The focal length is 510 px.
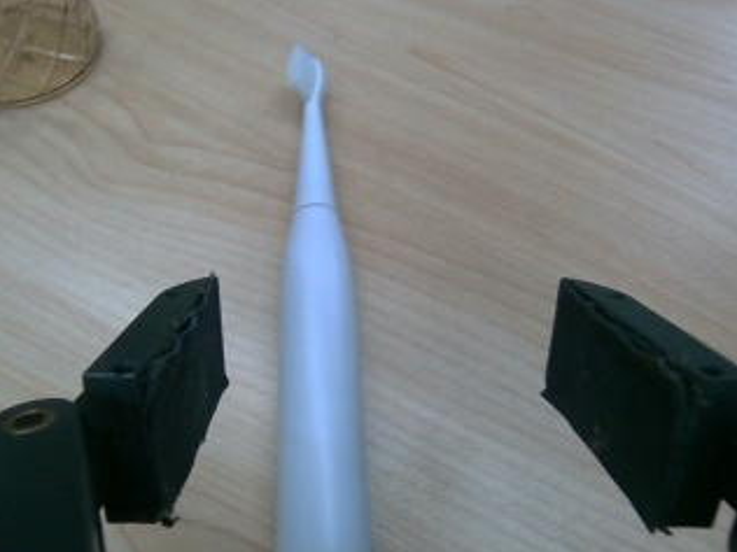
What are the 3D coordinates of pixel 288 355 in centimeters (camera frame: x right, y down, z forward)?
(-2.5, 2.5, 15.7)

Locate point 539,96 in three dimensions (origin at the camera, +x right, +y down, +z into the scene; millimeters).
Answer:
(78, -82, 236)

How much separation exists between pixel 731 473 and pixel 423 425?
4.03 inches

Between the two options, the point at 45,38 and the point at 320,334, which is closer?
the point at 320,334

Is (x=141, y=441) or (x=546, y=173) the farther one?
(x=546, y=173)

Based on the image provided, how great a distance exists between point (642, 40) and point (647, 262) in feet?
0.433

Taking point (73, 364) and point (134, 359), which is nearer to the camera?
point (134, 359)

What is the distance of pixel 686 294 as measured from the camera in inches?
7.61

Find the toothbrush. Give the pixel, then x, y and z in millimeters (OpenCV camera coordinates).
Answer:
(323,313), at (-14, 12, 159)

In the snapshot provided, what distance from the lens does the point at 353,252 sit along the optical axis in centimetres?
19.0

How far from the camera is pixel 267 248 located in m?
0.188

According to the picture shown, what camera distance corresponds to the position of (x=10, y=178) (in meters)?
0.192

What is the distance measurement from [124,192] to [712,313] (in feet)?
0.741

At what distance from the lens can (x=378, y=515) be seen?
15.0cm

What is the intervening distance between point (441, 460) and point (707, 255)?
0.134 metres

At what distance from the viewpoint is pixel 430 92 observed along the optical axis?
0.232 meters

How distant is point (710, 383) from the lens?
2.55 inches

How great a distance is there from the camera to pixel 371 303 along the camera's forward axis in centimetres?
18.1
